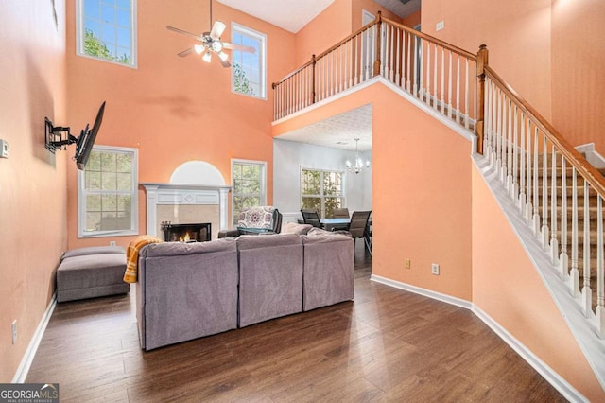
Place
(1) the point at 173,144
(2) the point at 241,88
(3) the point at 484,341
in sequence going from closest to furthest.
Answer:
(3) the point at 484,341
(1) the point at 173,144
(2) the point at 241,88

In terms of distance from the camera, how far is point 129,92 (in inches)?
217

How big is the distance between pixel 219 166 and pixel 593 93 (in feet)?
20.4

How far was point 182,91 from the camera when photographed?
608cm

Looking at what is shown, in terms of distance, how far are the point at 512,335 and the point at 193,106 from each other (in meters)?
6.39

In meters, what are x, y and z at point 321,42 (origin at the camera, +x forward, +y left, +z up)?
(7.06, -0.47, 3.86)

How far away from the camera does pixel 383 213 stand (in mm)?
4355

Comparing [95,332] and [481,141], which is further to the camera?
[481,141]

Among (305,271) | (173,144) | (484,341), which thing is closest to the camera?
(484,341)

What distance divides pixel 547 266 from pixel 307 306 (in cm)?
216

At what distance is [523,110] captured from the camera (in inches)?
96.7

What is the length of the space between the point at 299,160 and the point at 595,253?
20.1 feet

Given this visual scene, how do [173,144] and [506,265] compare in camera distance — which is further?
[173,144]

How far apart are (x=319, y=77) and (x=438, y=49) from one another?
2612 millimetres

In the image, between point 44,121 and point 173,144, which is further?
point 173,144

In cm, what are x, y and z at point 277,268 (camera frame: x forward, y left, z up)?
(298, 26, -68)

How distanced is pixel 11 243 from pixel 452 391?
297 cm

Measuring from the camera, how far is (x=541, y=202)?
8.98ft

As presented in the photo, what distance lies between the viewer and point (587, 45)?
12.0 feet

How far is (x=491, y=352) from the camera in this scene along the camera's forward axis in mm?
2365

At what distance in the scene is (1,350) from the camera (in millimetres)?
1625

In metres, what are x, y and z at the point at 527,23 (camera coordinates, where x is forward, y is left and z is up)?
(4.03, -3.12, 2.47)

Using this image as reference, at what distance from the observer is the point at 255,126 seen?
7.11 meters
